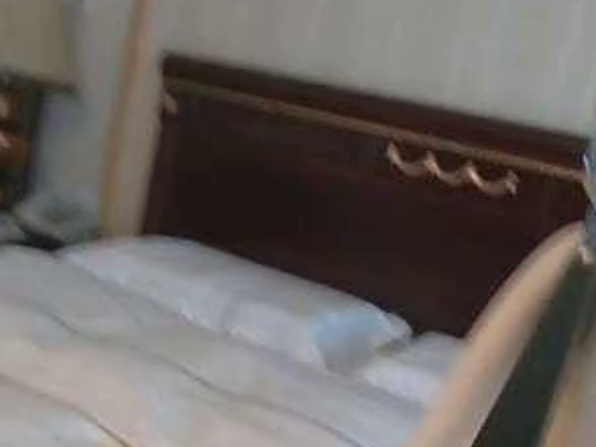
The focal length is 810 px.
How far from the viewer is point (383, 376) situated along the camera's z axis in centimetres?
150.3

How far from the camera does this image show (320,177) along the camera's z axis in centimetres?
216.5

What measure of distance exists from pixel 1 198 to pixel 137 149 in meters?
0.46

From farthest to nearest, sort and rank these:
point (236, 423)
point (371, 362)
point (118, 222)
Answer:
point (118, 222) → point (371, 362) → point (236, 423)

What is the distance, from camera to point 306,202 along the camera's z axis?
2189 millimetres

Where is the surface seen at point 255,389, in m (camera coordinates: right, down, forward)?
(-0.063, 0.251, 1.207)

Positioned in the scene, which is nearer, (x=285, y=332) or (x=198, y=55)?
(x=285, y=332)

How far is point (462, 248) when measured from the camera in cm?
193.4

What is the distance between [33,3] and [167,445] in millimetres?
1825

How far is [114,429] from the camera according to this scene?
108.0 cm

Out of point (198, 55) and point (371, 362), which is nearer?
point (371, 362)

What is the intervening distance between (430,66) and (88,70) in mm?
1215

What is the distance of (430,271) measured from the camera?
6.499ft

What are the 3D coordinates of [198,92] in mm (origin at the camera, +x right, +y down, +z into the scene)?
(-276, -369, 2394)

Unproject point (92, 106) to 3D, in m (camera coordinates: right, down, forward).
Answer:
(-0.649, -0.367, 2.722)

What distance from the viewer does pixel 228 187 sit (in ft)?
7.66

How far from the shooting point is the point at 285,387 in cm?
122.3

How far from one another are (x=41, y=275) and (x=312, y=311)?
1.876 ft

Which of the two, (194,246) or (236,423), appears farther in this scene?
(194,246)

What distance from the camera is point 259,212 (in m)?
2.27

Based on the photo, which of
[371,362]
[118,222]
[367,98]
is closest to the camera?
[371,362]

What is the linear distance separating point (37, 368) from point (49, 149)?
5.730ft

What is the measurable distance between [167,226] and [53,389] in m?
1.31
